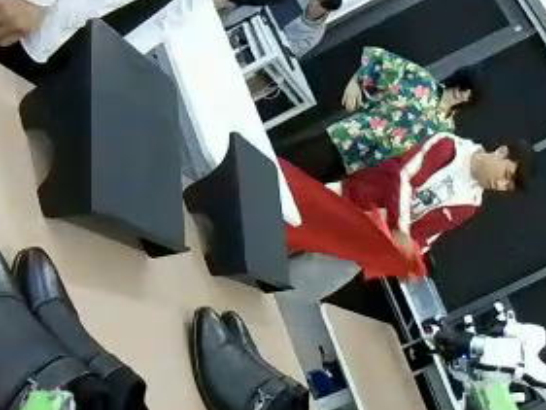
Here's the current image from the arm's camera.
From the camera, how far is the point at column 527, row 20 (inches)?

197.4

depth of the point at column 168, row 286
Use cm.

93.9

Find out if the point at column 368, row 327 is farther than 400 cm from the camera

no

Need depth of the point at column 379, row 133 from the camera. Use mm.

3145

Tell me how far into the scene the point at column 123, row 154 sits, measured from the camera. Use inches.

31.1

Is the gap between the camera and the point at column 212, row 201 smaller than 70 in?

yes

